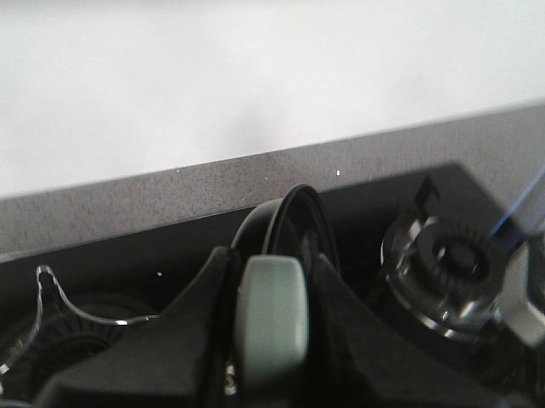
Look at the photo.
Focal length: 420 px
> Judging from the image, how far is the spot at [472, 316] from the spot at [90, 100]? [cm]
About 50.1 centimetres
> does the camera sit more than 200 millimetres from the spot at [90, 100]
Yes
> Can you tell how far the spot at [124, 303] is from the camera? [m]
About 0.397 metres
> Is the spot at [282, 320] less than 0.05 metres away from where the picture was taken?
No
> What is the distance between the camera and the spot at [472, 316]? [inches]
About 19.0 inches
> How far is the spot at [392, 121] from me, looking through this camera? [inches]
About 28.3 inches
